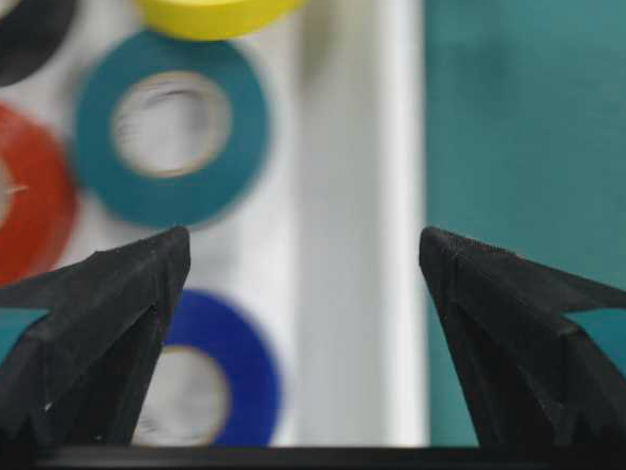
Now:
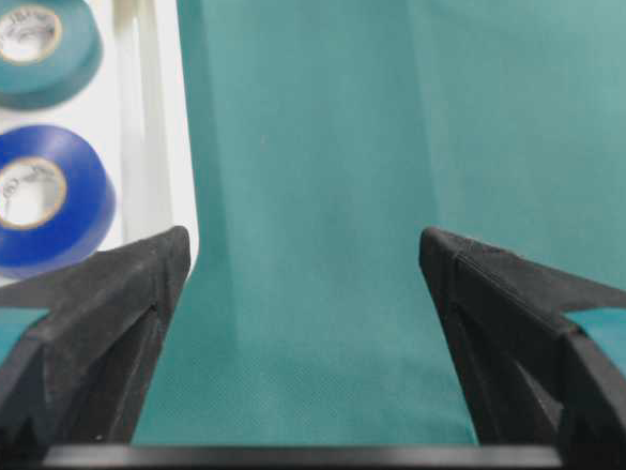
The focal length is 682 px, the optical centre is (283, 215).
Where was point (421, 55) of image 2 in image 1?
out of view
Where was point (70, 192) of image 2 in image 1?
[239, 406]
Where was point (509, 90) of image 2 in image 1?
out of view
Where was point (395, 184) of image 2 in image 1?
out of view
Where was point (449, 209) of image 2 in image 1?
out of view
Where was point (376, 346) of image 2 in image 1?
out of view
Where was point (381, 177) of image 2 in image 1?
out of view
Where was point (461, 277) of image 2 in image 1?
on the gripper
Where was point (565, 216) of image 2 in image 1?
out of view
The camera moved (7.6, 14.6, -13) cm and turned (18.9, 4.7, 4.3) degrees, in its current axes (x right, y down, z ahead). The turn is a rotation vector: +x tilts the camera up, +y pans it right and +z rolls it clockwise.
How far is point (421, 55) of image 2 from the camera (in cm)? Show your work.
Match in image 1: out of view, so can't triangulate
Depth by eye: about 37.1 cm
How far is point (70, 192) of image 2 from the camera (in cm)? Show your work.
Match in image 1: (239, 406)
Lens distortion: small
Corrected for the turn = (239, 406) rotated by (-18.9, -4.7, -4.3) degrees = (196, 693)
Shift in y = 693 - 192 = 501 px
Pixels from centre = 693 - 215 = 478 px
Depth = (focal length * move down - pixels from centre * move ahead) / shift = (682 * 14.6 - 478 * (-13)) / 501 = (9957.2 - (-6214)) / 501 = 16171.2 / 501 = 32.3 cm
